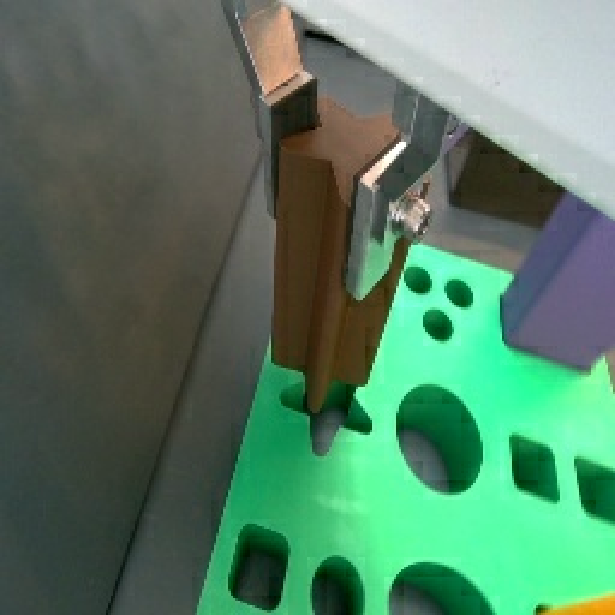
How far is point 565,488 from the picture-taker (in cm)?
21.7

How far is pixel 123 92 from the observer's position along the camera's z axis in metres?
0.28

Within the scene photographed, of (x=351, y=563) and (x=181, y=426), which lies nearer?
(x=351, y=563)

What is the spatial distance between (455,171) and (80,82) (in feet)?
1.20

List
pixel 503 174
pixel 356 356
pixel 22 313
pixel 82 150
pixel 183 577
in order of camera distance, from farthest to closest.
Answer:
1. pixel 503 174
2. pixel 82 150
3. pixel 183 577
4. pixel 22 313
5. pixel 356 356

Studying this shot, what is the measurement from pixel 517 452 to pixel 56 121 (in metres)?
0.33

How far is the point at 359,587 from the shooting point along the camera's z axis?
19.2 cm

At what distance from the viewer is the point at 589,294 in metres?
0.22

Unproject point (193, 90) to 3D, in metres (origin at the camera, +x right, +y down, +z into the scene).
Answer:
(-0.096, -0.148, 0.336)

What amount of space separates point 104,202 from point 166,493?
0.15m

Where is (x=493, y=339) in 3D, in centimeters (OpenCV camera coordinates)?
(13.6, 1.6, 26.3)

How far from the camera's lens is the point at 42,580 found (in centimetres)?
18.7

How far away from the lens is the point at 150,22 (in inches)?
12.10

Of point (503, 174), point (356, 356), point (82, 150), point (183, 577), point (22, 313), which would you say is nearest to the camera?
point (356, 356)

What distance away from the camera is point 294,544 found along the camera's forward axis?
0.19 metres

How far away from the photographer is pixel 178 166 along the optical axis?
30.6 centimetres

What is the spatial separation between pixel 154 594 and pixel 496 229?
15.26 inches

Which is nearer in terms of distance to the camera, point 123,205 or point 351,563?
point 351,563

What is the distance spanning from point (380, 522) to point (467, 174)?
11.38 inches

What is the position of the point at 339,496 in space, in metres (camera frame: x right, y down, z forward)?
(0.022, 0.076, 0.205)

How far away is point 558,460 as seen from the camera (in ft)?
0.74

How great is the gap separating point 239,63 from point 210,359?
24.8 centimetres

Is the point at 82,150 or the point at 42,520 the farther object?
the point at 82,150
